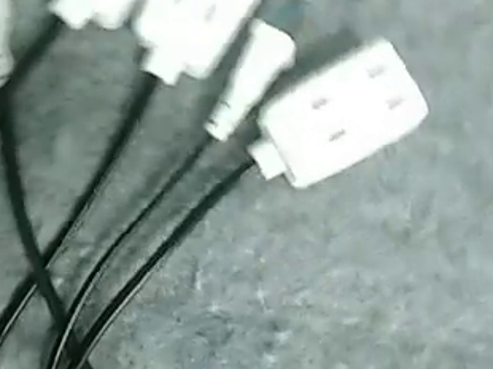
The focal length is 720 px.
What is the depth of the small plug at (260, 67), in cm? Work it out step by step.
Physical span: about 3.6 cm
Opposite edges: (231, 133), (278, 30)
Span in the image = sqrt((278 - 231)^2 + (133 - 30)^2) = 113 px
Depth = focal length * physical span / span in the image = 720 * 3.6 / 113 = 22.9 cm
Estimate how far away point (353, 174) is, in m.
0.25
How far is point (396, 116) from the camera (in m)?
0.23
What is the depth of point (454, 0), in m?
0.25
